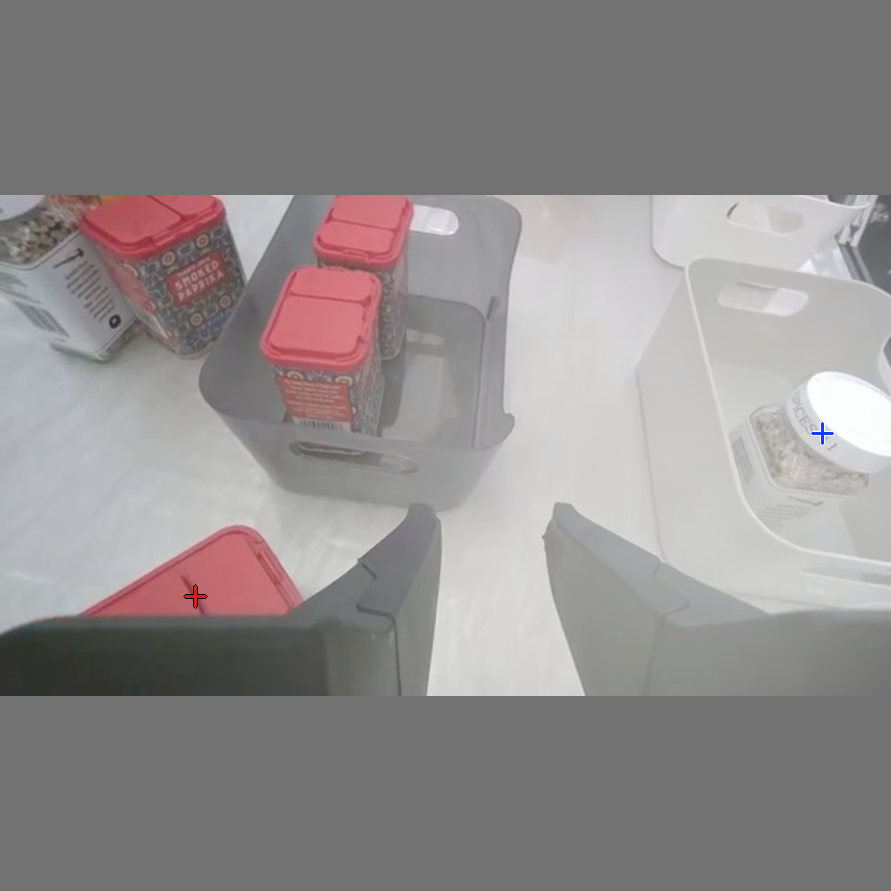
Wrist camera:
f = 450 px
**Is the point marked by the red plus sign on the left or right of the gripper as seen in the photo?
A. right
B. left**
B.

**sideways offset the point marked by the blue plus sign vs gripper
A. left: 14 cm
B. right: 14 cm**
B.

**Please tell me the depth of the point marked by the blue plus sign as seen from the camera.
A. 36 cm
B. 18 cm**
B.

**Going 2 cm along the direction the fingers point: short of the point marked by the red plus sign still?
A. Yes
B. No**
A.

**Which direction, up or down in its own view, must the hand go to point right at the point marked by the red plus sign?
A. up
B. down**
B.

